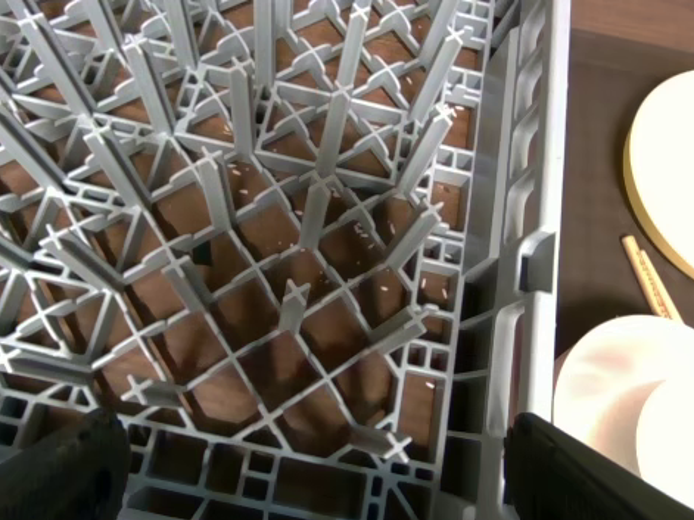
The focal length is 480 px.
Along its own axes, the gripper should go toward the grey dish rack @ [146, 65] by 9 cm to the left and 6 cm up.
For the fingertips to be even with the grey dish rack, the arm must advance 20 cm.
